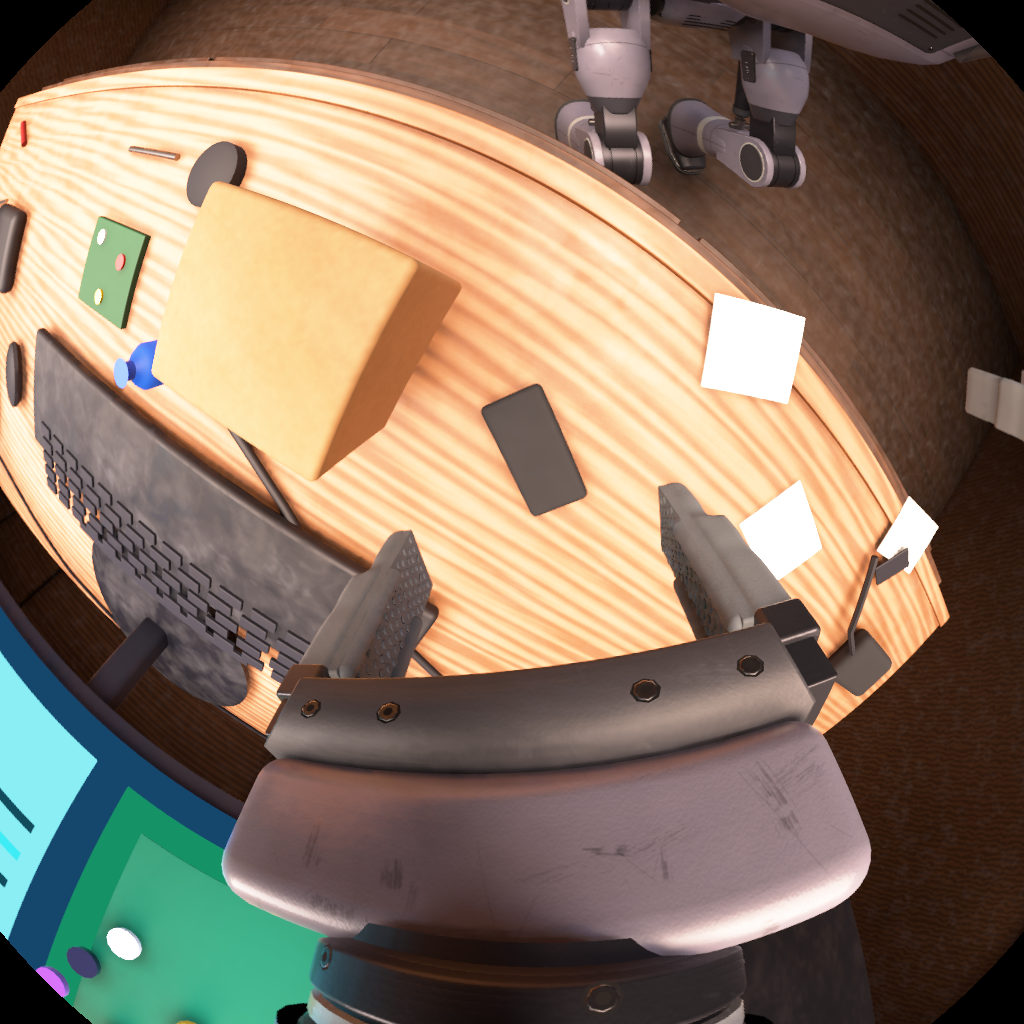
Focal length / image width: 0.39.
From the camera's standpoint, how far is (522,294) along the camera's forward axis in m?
0.308

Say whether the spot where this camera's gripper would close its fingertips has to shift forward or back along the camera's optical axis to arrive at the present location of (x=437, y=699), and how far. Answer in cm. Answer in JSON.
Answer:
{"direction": "back", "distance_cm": 9.0}

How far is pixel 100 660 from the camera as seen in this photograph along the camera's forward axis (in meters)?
1.022

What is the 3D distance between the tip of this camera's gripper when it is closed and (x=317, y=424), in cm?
12.7

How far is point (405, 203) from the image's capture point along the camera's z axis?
271mm

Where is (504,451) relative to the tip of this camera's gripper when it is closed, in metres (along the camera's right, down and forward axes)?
(-0.017, -0.066, 0.209)

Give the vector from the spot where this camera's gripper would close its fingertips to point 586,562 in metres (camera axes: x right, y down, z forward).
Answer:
(0.070, 0.044, 0.271)

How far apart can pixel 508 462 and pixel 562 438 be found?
0.178ft

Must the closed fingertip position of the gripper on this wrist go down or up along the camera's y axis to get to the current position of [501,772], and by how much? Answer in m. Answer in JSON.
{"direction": "down", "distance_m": 0.028}

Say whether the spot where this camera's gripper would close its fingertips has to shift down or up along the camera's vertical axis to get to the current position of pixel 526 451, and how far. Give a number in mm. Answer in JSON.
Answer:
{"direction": "up", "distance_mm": 66}

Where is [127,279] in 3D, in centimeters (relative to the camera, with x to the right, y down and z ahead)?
(-48.8, -29.5, 27.2)

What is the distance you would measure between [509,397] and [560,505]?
0.114 m

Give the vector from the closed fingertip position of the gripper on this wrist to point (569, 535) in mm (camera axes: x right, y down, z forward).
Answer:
(50, 14, 257)

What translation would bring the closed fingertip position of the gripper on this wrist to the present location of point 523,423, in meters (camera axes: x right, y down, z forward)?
(0.000, -0.089, 0.196)

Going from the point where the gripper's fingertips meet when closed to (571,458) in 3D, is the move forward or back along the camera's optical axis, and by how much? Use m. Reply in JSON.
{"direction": "forward", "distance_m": 0.210}

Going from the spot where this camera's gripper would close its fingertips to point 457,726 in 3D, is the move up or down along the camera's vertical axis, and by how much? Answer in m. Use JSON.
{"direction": "down", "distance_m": 0.023}

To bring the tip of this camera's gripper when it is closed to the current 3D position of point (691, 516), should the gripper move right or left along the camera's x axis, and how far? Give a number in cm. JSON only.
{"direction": "right", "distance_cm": 4.5}

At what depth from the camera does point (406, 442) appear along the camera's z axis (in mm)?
375

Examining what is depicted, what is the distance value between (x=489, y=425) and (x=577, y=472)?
0.092 meters

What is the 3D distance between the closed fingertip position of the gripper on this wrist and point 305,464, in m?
0.133
